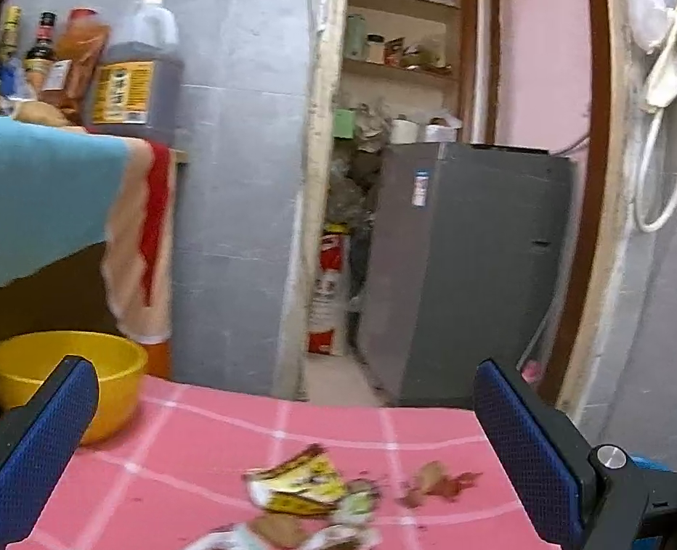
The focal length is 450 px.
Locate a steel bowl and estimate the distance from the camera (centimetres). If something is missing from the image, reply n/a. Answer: n/a
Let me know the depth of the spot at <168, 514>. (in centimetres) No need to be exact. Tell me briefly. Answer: Depth: 26 cm.
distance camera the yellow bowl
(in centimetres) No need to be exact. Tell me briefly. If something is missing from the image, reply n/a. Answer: 29 cm, roughly.
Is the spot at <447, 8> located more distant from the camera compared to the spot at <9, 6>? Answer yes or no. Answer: yes
